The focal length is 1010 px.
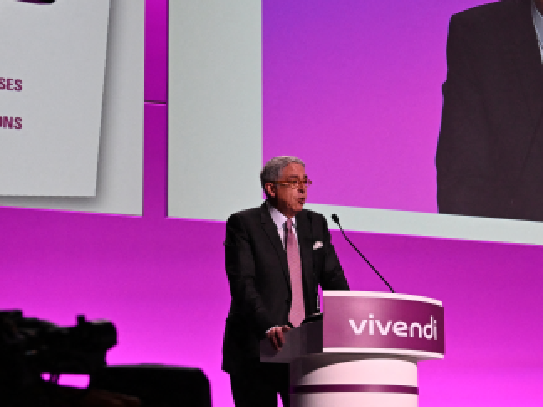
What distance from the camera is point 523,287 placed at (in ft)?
18.6

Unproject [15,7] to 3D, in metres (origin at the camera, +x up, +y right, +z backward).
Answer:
(0.83, -1.09, -4.37)

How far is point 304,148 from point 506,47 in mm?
1291

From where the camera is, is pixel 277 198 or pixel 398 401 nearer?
pixel 398 401

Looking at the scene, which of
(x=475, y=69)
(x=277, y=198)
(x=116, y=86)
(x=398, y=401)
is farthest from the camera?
(x=475, y=69)

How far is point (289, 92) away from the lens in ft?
16.2

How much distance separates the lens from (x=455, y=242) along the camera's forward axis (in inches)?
219

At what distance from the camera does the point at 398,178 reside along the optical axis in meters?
5.08

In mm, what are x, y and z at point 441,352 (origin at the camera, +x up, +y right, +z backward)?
(-450, 513, -3052)

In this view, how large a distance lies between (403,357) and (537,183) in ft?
8.22

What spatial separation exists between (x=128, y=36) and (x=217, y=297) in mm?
1390

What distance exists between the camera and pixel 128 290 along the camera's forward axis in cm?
496

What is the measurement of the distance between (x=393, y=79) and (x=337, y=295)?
2566mm

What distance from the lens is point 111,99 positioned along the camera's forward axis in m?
4.49

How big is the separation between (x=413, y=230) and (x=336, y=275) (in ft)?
5.14

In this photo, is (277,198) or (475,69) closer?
(277,198)

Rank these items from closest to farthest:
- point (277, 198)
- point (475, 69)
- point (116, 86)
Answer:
point (277, 198)
point (116, 86)
point (475, 69)

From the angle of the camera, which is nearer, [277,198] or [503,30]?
[277,198]

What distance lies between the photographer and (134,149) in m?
4.50

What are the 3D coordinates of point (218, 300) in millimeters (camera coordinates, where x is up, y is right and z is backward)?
(-494, -269, -5135)

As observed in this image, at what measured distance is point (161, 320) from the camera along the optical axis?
5.01m

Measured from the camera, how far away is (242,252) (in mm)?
3389

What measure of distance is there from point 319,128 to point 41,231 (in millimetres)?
1432
